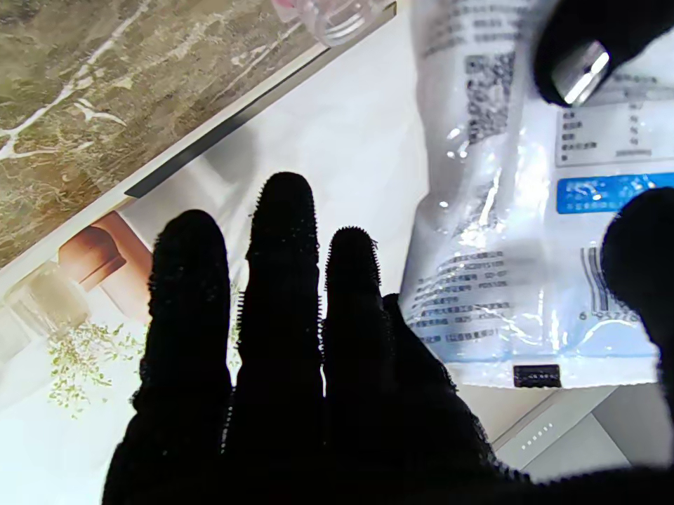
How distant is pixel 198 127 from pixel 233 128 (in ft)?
0.298

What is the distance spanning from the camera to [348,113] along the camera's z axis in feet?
1.967

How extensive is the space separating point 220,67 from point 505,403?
610 mm

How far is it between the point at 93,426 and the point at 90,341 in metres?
0.127

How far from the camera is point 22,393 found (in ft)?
1.883

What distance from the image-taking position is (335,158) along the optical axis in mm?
601

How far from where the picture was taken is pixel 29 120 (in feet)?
0.985

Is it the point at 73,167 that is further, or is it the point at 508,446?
the point at 508,446

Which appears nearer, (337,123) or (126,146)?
(126,146)

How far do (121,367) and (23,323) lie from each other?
14.2cm

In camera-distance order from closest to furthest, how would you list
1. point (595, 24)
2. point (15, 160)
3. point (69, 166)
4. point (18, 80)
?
point (595, 24) → point (18, 80) → point (15, 160) → point (69, 166)

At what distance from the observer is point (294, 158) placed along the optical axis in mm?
597

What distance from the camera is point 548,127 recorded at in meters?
0.107

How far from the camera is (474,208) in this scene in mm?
110

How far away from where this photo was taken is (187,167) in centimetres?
58.2

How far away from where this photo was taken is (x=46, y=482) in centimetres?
58.7

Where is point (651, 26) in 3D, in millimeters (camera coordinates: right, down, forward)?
(79, -57, 88)

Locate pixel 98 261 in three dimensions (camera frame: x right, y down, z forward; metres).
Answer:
(-0.335, 0.012, 0.570)

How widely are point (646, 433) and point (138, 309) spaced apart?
0.836m

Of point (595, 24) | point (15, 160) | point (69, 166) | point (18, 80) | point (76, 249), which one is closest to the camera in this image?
point (595, 24)

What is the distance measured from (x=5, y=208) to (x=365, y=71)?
0.482 metres

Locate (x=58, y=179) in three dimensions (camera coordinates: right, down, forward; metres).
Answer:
(-0.270, -0.071, 0.395)

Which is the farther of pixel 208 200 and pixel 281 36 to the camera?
pixel 208 200
